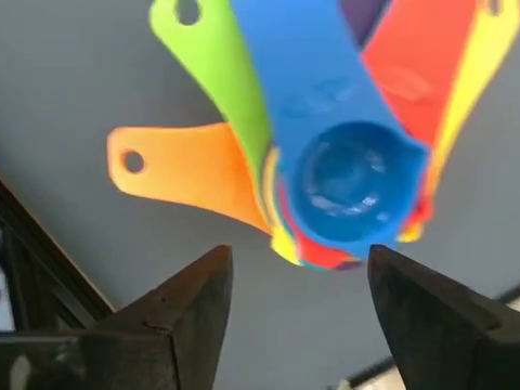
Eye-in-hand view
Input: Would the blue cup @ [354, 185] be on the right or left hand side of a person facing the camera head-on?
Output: Left.
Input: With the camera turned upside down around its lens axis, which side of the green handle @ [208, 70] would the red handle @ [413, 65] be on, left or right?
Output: Left.
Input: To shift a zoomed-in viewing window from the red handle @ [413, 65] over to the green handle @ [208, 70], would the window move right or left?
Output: Left.
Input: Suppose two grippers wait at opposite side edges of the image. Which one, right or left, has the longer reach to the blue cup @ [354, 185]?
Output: Left.
